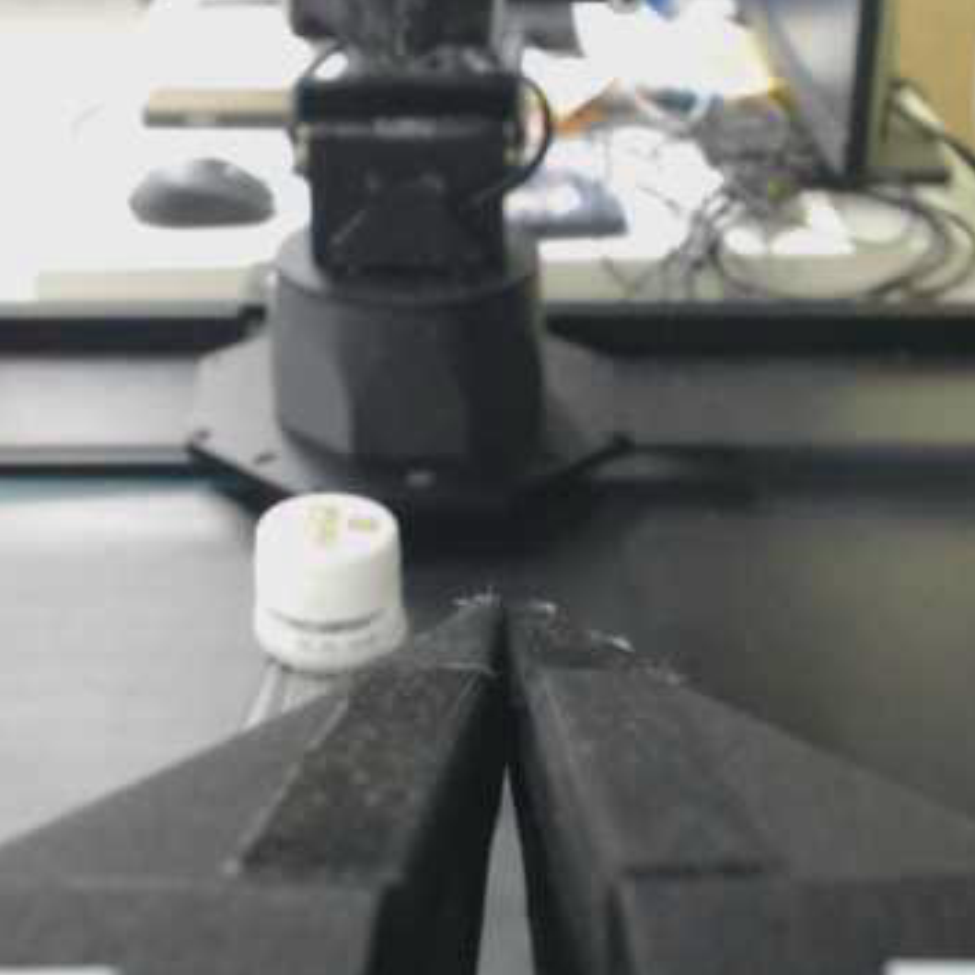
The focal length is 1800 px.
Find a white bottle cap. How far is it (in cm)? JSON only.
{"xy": [327, 617], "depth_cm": 36.5}
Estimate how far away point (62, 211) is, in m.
1.231
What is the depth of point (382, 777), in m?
0.105
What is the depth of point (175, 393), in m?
0.849
